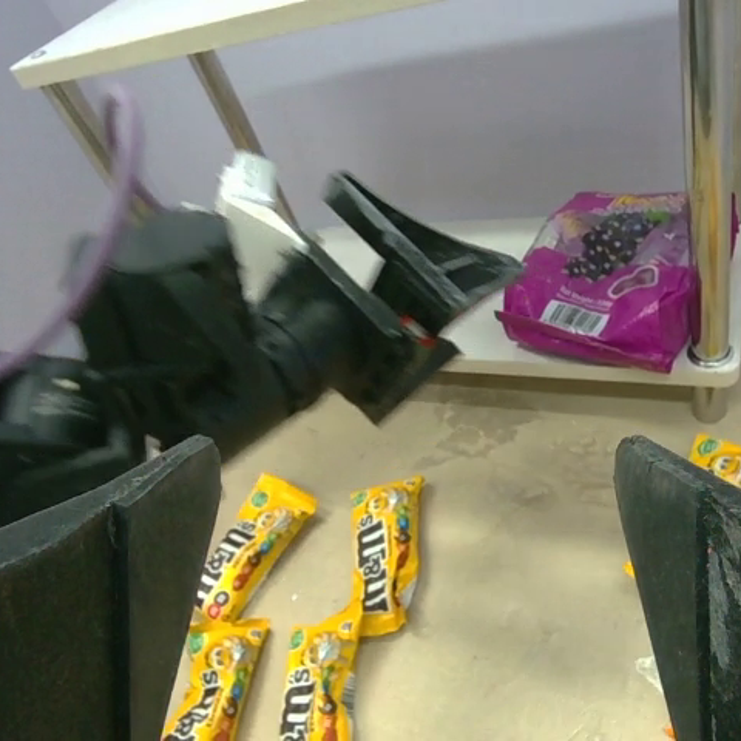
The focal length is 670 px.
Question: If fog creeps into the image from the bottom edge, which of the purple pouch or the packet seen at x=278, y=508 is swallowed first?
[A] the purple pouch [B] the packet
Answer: B

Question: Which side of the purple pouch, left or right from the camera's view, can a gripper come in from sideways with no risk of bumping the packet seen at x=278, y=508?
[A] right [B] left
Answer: A

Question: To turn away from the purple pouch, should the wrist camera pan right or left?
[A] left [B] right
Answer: A

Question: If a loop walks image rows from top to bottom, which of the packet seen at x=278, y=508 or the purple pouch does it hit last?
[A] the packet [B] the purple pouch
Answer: A

